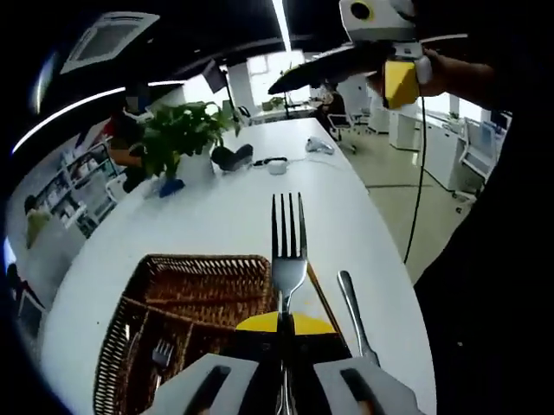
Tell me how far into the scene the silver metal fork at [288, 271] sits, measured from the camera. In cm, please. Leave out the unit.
13.3
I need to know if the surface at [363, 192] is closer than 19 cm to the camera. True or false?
False
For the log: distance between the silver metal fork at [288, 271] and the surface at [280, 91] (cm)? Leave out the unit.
18.7
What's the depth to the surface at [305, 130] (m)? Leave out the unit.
1.030
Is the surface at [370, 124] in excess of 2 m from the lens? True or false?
True
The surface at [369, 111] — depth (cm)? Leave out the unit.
332.9
